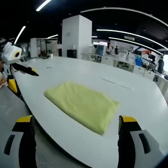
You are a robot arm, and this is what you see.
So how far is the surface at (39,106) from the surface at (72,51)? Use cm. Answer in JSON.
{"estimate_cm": 277.3}

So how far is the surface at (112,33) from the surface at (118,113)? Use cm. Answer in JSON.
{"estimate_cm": 670.2}

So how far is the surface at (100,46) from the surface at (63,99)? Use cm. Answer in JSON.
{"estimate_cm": 252.2}

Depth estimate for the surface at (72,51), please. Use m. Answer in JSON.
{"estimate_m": 2.693}

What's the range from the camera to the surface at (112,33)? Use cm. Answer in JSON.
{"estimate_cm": 484.7}

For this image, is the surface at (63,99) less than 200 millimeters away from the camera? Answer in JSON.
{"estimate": false}

